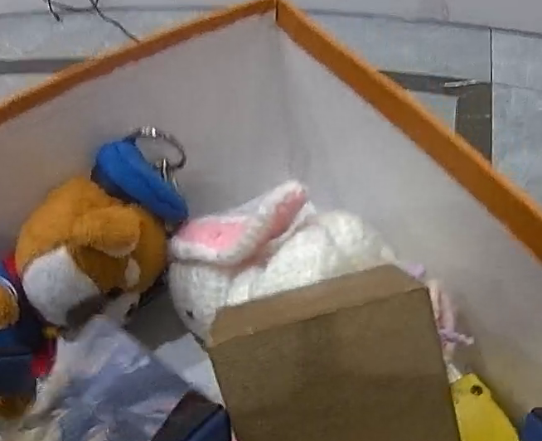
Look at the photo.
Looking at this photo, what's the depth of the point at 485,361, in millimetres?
around 220 mm
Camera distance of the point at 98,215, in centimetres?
around 24.2 cm
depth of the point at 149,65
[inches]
around 9.6 in
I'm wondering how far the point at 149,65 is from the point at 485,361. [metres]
around 0.176 m
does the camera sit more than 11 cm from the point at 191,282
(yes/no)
yes
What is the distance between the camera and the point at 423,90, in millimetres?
around 1042 mm
